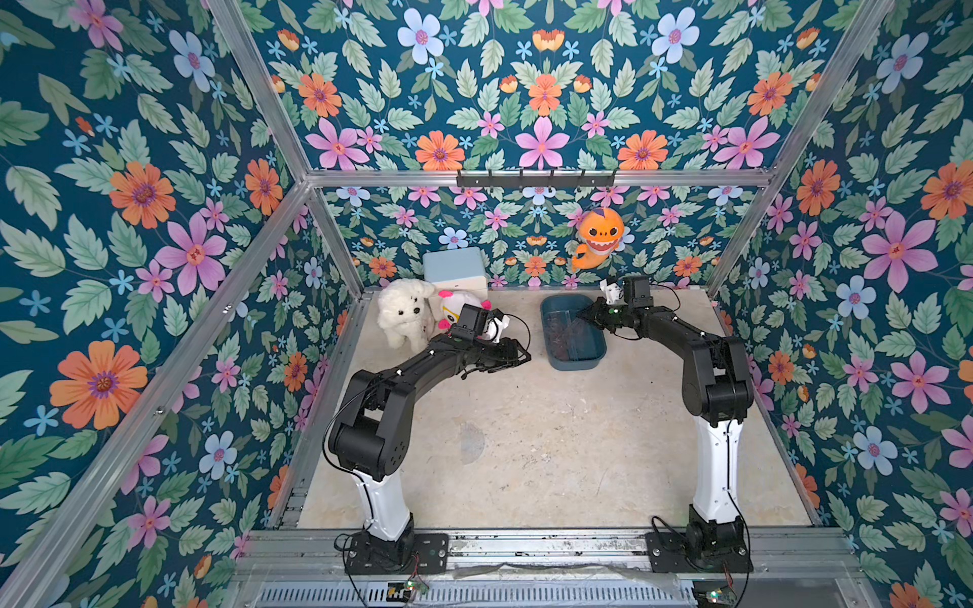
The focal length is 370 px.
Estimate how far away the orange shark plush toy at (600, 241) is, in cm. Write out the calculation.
Edge pixels: (582, 238), (617, 244)
Actual span ≈ 10.1 cm
Apparent span = √((617 − 582)² + (244 − 238)²) = 36 px
Depth = focal length × actual span / apparent span = 370 × 10.1 / 36 = 103.8 cm
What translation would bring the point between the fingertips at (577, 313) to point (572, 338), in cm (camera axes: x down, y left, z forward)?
7.2, 0.6, 4.5
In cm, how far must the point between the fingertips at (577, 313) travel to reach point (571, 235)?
24.3
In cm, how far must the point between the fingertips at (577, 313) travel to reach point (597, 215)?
27.2
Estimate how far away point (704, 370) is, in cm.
60.9
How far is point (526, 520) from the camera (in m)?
0.798
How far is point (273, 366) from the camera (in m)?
0.874
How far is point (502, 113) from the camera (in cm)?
84.5
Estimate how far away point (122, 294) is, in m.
0.536
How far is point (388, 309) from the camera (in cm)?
93.6
